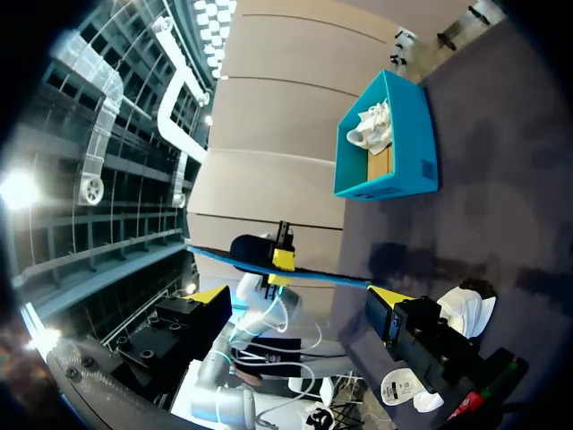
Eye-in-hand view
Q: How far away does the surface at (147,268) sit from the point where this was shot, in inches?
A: Approximately 150.1in.
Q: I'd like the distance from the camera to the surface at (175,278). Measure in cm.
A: Approximately 535.0cm.
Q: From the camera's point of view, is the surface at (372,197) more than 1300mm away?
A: No.
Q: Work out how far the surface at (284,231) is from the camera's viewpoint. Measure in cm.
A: Approximately 31.8cm.
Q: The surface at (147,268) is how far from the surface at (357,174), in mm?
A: Approximately 5600mm.
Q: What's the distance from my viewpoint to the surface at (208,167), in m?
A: Approximately 1.646m.
